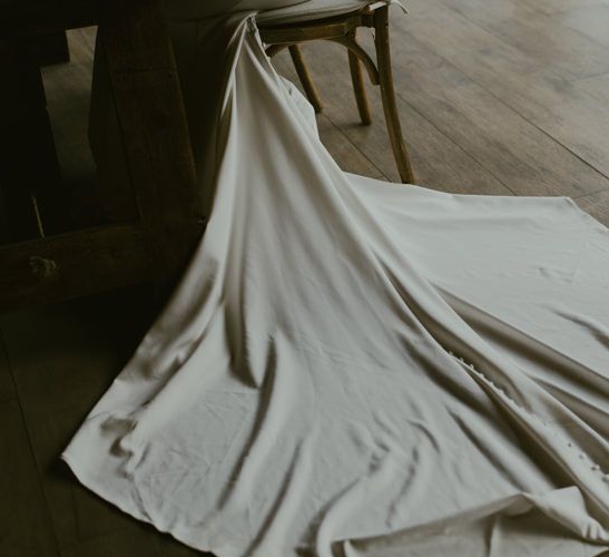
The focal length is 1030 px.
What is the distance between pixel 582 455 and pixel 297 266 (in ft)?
2.04

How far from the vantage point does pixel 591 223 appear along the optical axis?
87.9 inches

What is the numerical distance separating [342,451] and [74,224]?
981 millimetres

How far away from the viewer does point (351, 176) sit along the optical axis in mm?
2270

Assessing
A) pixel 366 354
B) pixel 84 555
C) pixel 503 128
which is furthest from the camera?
pixel 503 128

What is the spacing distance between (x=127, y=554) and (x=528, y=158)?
1496 millimetres

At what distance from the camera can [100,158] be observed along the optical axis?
2.19 meters

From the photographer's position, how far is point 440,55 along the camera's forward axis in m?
3.17

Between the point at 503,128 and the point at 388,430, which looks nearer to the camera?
the point at 388,430

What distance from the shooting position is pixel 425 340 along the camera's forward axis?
1822 mm

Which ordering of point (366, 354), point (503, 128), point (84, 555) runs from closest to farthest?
1. point (84, 555)
2. point (366, 354)
3. point (503, 128)

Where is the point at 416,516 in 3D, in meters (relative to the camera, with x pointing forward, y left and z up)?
(1.53, -0.17, -0.35)

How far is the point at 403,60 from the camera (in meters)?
3.14

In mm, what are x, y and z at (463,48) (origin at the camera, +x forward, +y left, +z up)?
(3207, -498, 719)

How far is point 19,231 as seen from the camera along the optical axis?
2292mm

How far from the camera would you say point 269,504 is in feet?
5.15

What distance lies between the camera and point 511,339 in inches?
72.6

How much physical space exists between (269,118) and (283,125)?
3 centimetres

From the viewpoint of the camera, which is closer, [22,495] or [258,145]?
[22,495]

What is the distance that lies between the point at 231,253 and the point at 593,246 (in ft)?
2.55

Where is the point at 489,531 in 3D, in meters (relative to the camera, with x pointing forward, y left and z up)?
(1.50, -0.27, -0.37)

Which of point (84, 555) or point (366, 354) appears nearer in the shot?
point (84, 555)

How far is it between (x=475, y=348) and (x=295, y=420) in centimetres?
34
